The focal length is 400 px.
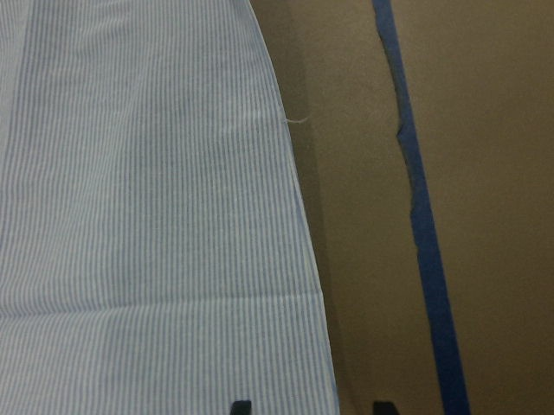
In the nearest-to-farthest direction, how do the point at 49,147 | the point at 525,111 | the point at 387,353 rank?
the point at 387,353 < the point at 525,111 < the point at 49,147

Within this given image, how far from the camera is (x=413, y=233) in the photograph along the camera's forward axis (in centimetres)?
17.9

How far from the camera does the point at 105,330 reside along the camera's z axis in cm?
17.8

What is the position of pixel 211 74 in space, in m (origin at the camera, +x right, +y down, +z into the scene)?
(-0.036, -0.071, 0.216)

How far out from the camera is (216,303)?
0.177 metres

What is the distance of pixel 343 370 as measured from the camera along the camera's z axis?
166 mm

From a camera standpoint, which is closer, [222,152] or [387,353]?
[387,353]

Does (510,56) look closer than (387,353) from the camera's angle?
No

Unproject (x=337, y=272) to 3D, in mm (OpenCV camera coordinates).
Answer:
(26, 30, 178)

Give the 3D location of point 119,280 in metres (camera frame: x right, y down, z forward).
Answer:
(-0.074, 0.035, 0.187)

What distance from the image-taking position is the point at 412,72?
0.672 ft

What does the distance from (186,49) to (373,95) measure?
106 millimetres

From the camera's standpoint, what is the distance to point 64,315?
187 millimetres

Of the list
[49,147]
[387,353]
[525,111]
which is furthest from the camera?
[49,147]

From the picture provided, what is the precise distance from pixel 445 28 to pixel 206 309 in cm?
18.6

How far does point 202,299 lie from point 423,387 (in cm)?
9.9

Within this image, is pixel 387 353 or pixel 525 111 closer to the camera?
pixel 387 353

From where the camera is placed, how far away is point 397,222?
0.182 meters

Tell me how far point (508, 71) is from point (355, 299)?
137 mm

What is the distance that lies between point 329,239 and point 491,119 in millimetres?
97

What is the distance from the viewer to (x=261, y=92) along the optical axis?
0.205 m

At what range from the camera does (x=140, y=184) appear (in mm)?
200

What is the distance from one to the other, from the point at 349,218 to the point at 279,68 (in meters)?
0.092
